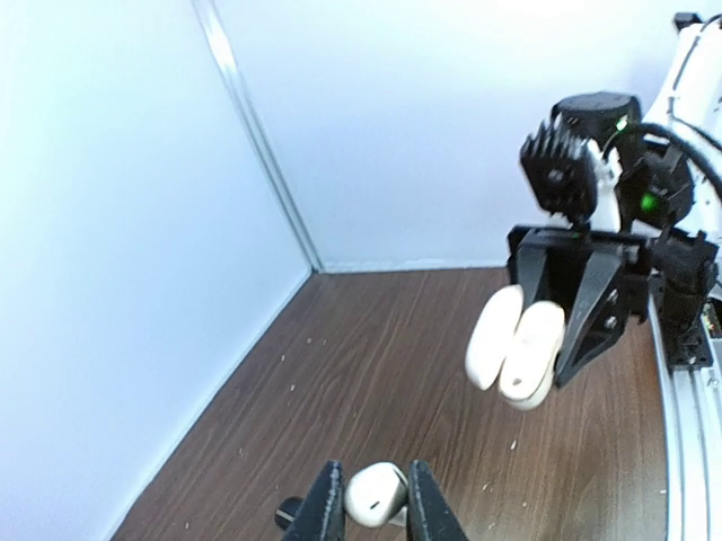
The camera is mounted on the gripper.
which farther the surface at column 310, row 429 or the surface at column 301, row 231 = The surface at column 301, row 231
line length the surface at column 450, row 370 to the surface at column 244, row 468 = 13.1 in
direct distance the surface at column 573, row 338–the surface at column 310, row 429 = 16.9 in
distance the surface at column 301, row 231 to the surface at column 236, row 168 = 9.1 in
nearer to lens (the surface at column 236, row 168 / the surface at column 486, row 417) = The surface at column 486, row 417
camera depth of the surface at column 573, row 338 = 6.8 in
